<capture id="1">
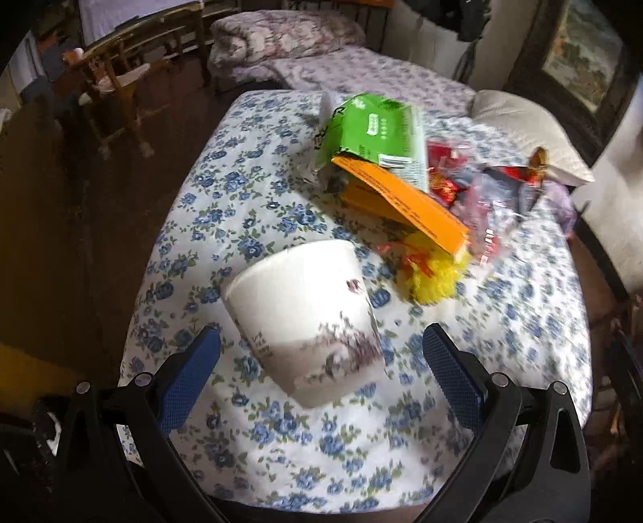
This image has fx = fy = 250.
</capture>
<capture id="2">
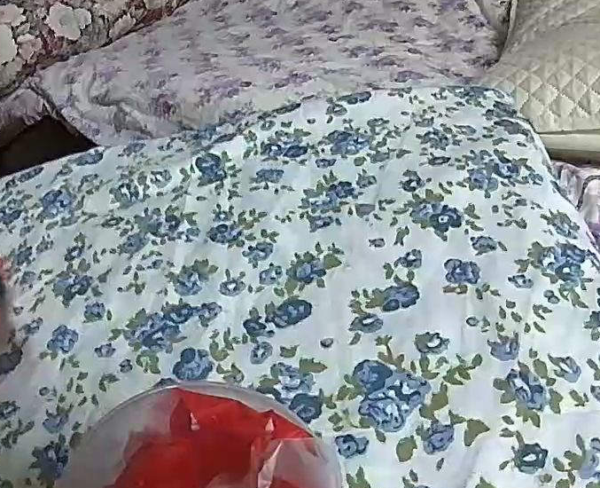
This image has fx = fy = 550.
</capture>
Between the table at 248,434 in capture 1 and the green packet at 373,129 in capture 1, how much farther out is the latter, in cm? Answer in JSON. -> {"value_cm": 4.1}
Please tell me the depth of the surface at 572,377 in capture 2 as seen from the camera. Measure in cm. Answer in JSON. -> {"value_cm": 16.7}
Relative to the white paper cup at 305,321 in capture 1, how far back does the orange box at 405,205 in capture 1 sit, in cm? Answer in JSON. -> {"value_cm": 2.5}
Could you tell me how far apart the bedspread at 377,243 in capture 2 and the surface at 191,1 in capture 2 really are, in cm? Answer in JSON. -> {"value_cm": 127.5}
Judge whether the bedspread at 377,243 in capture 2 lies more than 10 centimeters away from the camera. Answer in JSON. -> {"value": true}
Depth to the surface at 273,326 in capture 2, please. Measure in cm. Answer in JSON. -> {"value_cm": 20.2}
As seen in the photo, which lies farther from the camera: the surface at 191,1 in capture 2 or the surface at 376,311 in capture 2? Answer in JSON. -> {"value": "surface at 191,1 in capture 2"}
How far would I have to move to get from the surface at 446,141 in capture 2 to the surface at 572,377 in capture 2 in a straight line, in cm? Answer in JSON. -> {"value_cm": 15.0}
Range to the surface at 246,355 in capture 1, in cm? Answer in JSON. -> {"value_cm": 15.1}
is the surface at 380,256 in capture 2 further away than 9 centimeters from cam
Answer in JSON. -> {"value": true}
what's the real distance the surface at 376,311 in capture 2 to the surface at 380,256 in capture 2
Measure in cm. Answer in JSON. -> {"value_cm": 3.1}
